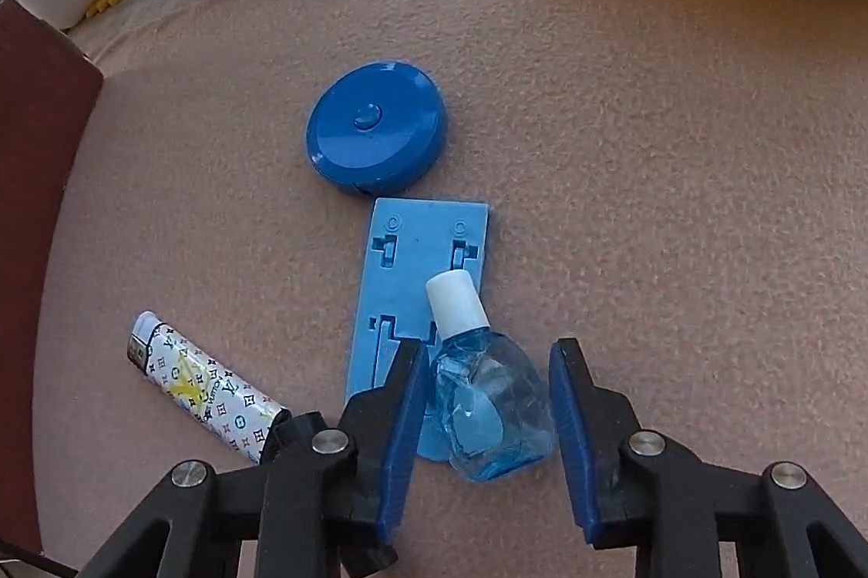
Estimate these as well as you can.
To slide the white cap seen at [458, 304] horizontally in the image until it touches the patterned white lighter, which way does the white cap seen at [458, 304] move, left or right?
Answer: left
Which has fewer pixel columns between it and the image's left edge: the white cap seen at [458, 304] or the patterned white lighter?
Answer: the patterned white lighter
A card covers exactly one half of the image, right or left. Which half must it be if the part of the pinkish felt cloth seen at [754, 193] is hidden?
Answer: right
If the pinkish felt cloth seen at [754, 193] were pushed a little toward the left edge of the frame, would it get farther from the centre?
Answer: no
